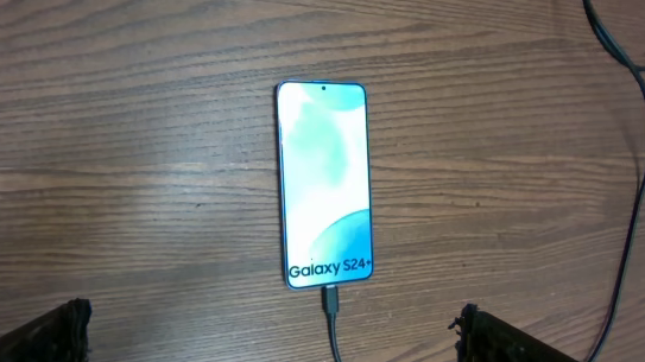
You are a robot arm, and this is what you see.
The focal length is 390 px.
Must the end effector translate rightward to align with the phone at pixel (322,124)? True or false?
true
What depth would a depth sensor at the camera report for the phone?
about 11.7 inches
